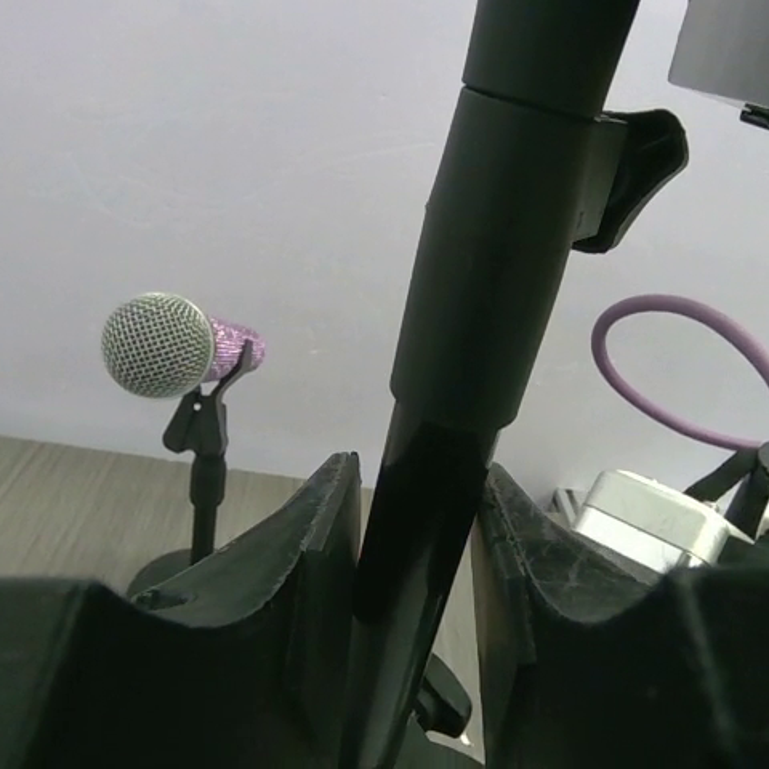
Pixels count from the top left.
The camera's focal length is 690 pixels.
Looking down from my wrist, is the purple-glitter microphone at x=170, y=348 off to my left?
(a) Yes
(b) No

(a) Yes

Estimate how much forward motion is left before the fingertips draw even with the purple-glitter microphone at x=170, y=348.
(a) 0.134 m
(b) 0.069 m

(a) 0.134 m

